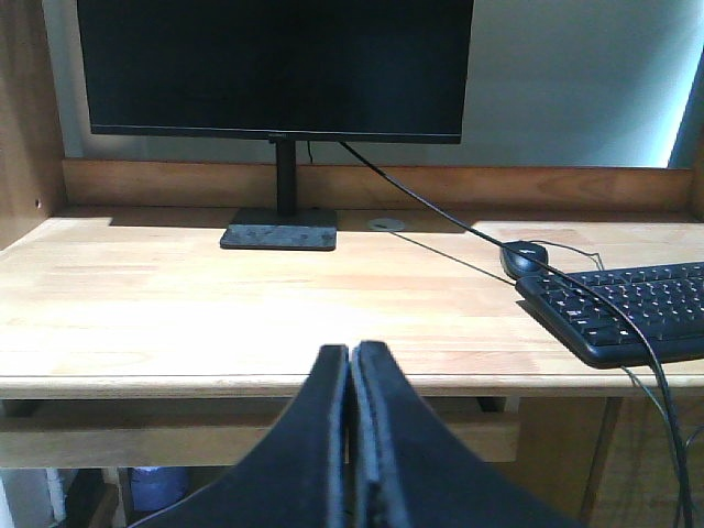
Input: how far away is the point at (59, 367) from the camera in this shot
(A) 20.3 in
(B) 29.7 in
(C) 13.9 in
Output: A
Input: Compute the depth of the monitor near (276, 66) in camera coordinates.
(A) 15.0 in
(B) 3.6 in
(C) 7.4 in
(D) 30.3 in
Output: D
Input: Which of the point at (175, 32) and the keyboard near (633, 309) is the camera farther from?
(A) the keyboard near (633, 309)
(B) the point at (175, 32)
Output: B
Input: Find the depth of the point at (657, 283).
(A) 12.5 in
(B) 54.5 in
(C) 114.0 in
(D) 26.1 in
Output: D
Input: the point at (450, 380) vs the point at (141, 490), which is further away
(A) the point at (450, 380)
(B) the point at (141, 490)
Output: B
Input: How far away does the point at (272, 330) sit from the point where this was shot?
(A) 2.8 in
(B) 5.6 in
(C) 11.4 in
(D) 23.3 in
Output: D
